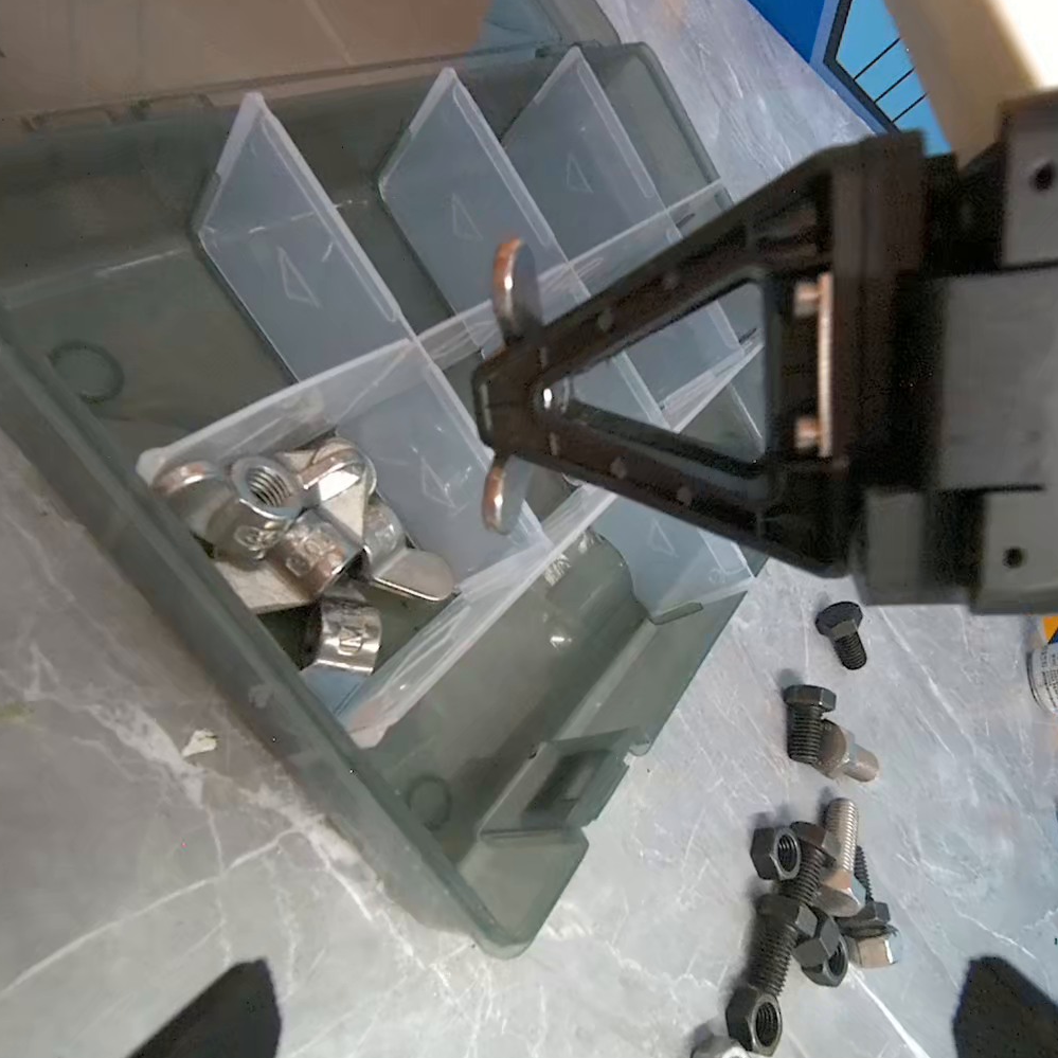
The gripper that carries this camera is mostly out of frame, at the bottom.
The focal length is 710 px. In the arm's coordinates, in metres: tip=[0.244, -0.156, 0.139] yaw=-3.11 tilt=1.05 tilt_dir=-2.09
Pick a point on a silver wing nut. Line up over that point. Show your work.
Silver wing nut: pixel (506, 285)
Going straight down, the gripper lands at: (271, 955)
Offset right in the image ≈ -0.014 m (as if seen from straight overhead; perspective puts the point's pixel right of the landing spot)
Offset up in the image ≈ 0.114 m
Image right, in the arm's axes = (cos(yaw), sin(yaw)) = (cos(-3.11), sin(-3.11)) = (-1.000, -0.032)
Image up, in the arm's axes = (-sin(yaw), cos(yaw)) = (0.032, -1.000)
Move = offset right × image right + offset up × image up = -0.014 × (-1.000, -0.032) + 0.114 × (0.032, -1.000) = (0.018, -0.114) m
New position = tip + move = (0.244, -0.156) + (0.018, -0.114) = (0.262, -0.270) m
Length of the move = √(0.018² + (-0.114)²) = 0.115 m
Lined up already (within 0.02 m)? 0.115 ≥ 0.02, so no
